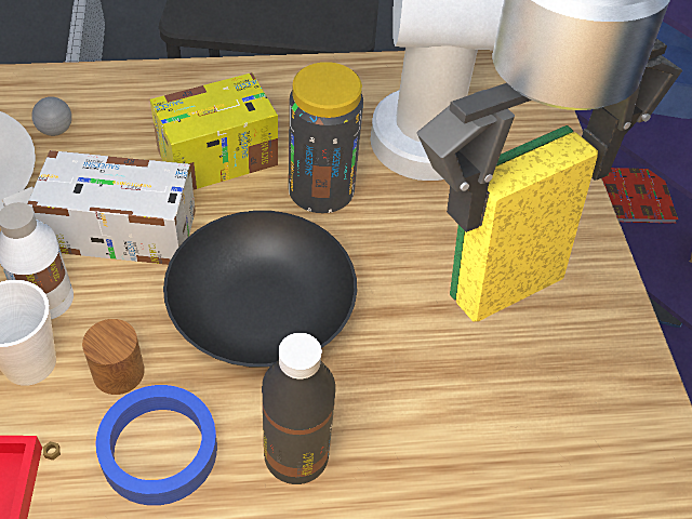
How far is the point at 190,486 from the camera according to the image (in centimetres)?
69.6

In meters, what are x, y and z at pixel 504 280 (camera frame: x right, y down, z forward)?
(0.097, 0.013, 0.535)

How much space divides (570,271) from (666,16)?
626mm

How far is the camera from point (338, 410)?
30.04 inches

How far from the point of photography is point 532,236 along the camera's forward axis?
516 millimetres

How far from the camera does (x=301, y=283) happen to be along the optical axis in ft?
2.755

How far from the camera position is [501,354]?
0.810 metres

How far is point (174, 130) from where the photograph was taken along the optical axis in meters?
0.860

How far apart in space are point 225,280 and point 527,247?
1.274 feet

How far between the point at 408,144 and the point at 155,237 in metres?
0.289

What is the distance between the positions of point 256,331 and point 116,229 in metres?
0.166

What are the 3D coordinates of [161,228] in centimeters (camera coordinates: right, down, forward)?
(-17.4, -2.9, 80.5)

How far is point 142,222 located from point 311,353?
27.6 cm

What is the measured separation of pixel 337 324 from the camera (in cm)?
78.2

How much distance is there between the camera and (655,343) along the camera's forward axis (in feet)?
2.718

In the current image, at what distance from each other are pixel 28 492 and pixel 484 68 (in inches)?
27.83

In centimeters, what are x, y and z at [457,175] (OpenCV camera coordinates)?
(5.6, -4.2, 44.0)

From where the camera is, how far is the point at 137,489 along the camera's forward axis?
0.681 m
